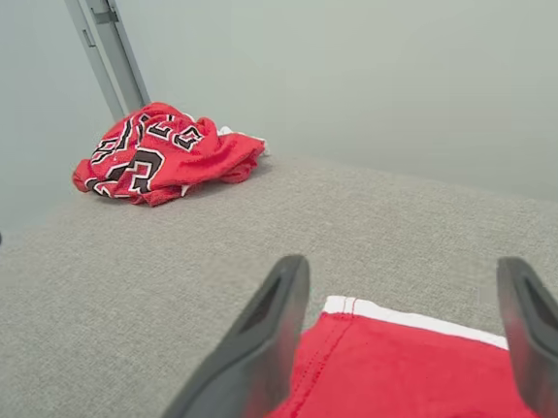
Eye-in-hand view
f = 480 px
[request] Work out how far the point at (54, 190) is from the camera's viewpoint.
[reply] It's about 111.2 cm away.
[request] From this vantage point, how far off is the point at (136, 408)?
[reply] Close to 29.7 cm.
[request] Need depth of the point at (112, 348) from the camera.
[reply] The point at (112, 348) sits about 34.9 cm away.
